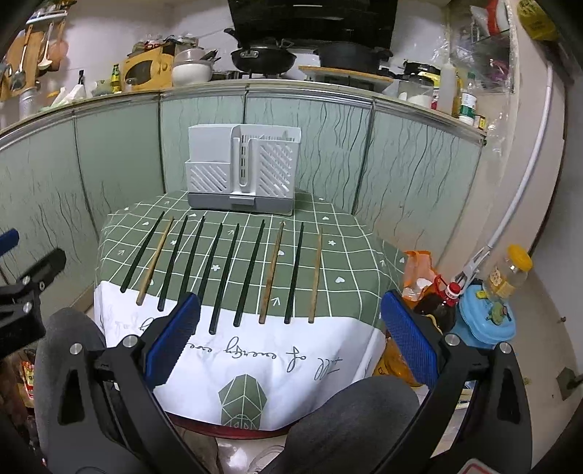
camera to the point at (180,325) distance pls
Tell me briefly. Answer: 8.4 cm.
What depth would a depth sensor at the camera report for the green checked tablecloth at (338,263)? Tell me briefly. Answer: Roughly 37.7 cm.
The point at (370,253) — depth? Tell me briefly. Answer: About 39.6 cm.
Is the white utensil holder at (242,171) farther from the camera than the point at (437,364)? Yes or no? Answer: Yes.
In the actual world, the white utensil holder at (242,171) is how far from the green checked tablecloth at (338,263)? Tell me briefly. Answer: About 26.4 cm apart.
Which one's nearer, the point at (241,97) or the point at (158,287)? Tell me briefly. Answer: The closer one is the point at (158,287).
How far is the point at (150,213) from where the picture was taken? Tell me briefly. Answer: Roughly 44.3 cm from the viewpoint.
